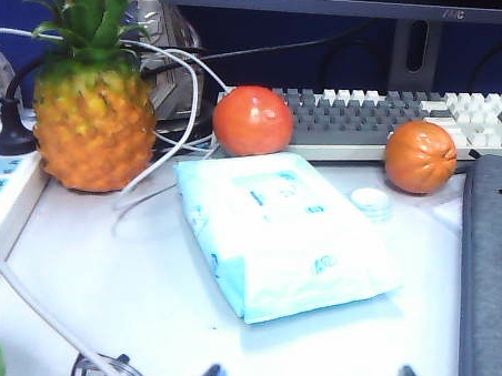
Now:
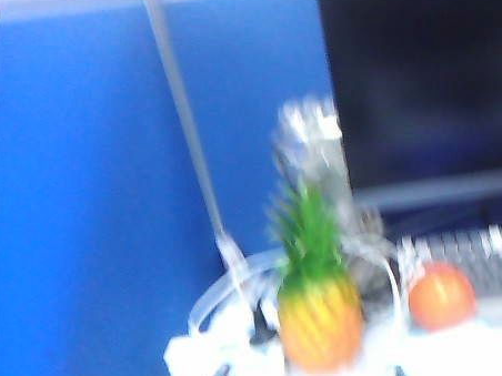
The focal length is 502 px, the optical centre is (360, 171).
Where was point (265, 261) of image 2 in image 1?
hidden
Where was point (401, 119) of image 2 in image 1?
out of view
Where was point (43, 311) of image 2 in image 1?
out of view
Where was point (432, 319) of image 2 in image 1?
[237, 135]
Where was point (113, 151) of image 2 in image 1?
out of view
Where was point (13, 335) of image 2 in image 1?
out of view
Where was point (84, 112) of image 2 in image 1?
out of view
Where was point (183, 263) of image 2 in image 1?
out of view
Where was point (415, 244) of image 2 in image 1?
hidden
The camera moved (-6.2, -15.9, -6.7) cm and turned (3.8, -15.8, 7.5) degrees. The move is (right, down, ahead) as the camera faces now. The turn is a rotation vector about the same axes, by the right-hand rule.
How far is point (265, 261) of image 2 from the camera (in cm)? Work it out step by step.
Match in image 1: hidden, so can't triangulate
Depth ≈ 78.5 cm
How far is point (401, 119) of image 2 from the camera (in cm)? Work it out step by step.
Match in image 1: out of view, so can't triangulate
Depth ≈ 56.4 cm
